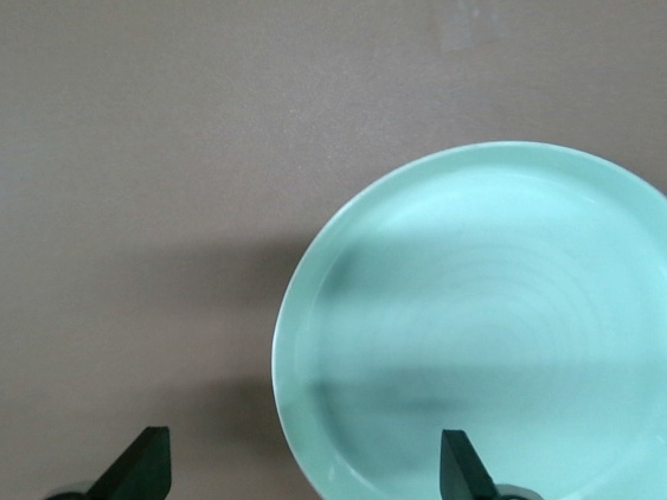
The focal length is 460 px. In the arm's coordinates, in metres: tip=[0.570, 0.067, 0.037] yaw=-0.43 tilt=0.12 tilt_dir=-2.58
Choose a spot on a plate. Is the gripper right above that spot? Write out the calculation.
Plate: pixel (510, 293)
Where the gripper would land: (318, 388)
Error right in the image ≈ 0.082 m
Error up in the image ≈ 0.043 m
Image right, in the arm's axes = (cos(yaw), sin(yaw)) = (cos(-0.43), sin(-0.43)) = (0.909, -0.417)
Image up, in the arm's axes = (-sin(yaw), cos(yaw)) = (0.417, 0.909)
Move = error right × image right + error up × image up = 0.082 × (0.909, -0.417) + 0.043 × (0.417, 0.909) = (0.092, 0.005) m
Goal = tip + move = (0.570, 0.067) + (0.092, 0.005) = (0.662, 0.072) m
Length of the move = √(0.092² + 0.005²) = 0.092 m
Lined up (within 0.02 m)? 0.092 ≥ 0.02, so no
